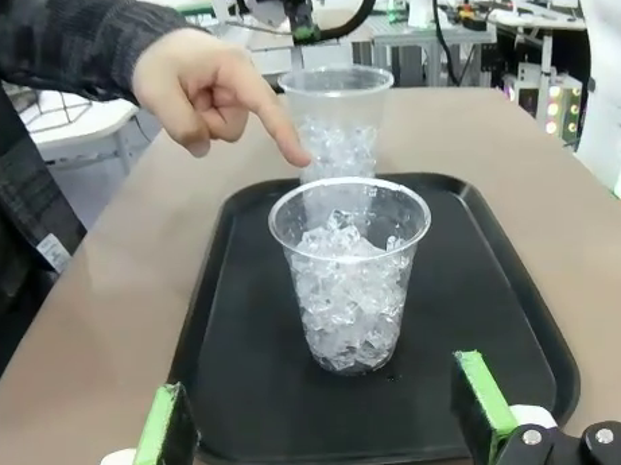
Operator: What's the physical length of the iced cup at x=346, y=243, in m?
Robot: 0.116 m.
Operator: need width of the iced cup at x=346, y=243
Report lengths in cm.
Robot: Around 7.3 cm across.
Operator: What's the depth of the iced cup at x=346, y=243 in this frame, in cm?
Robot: Approximately 29.7 cm.
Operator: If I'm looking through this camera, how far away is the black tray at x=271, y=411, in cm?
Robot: It's 28.9 cm away.
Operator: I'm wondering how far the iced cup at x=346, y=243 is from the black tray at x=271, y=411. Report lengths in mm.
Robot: Close to 115 mm.
